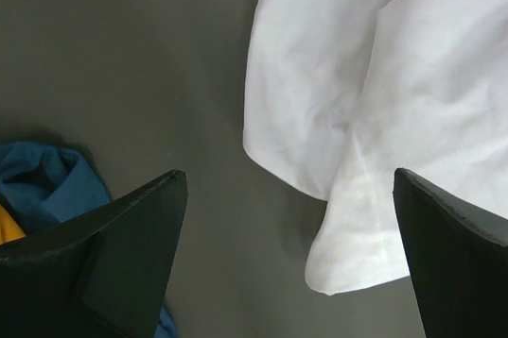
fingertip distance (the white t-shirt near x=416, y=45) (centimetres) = 9.8
